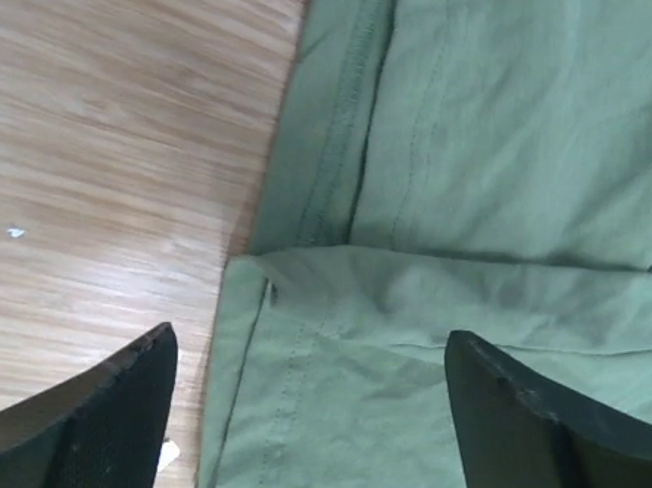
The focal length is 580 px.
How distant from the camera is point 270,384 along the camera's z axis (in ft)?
0.686

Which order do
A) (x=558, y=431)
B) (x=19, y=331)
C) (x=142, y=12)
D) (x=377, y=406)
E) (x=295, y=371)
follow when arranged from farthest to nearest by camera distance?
(x=377, y=406), (x=295, y=371), (x=19, y=331), (x=142, y=12), (x=558, y=431)

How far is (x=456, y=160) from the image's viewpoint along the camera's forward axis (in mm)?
194

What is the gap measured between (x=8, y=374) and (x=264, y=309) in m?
0.083

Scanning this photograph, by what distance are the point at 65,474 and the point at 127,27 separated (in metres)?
0.113

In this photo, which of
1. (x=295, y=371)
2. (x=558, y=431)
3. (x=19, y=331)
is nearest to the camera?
(x=558, y=431)

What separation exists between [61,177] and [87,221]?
14 millimetres

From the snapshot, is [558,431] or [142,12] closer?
[558,431]

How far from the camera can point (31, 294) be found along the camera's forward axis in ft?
0.560

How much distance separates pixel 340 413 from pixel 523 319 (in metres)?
0.079

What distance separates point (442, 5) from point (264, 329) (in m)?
0.117

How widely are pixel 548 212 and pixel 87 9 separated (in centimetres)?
16.5

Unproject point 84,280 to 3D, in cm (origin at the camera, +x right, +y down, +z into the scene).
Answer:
(-7.3, 1.1, 17.4)

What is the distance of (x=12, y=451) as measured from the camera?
6.9 centimetres

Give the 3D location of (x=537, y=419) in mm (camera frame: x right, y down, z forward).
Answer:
(33, 27, 87)

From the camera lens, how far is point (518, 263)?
22.0 cm

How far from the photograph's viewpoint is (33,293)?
171 mm

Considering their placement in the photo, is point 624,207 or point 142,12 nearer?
point 142,12

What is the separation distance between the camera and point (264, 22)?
15.9 cm

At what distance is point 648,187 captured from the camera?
0.735 ft

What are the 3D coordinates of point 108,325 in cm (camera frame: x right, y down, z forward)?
(-6.9, 2.6, 18.2)

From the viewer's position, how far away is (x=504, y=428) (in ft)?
0.337

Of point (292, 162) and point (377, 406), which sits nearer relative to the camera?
point (292, 162)
